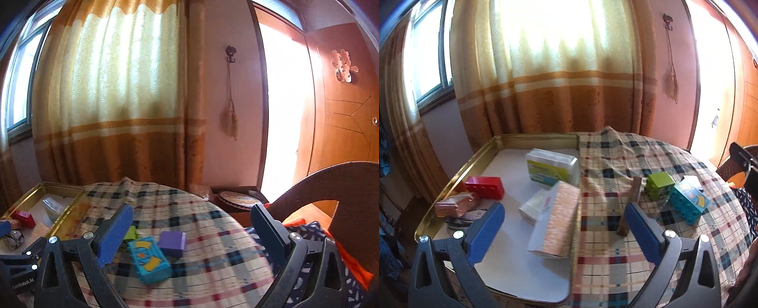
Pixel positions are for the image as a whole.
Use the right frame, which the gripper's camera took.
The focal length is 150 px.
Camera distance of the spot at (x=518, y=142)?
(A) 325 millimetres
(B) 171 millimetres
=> A
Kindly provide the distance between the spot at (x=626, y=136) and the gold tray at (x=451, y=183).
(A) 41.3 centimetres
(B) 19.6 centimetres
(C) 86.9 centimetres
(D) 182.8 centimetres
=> A
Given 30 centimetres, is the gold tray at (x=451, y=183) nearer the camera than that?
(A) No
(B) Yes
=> B
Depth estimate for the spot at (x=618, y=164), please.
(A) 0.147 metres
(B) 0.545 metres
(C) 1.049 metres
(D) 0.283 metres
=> D
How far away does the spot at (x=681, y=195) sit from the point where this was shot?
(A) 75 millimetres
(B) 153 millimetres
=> B
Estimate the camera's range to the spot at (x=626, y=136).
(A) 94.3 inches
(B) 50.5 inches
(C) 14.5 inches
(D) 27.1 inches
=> C
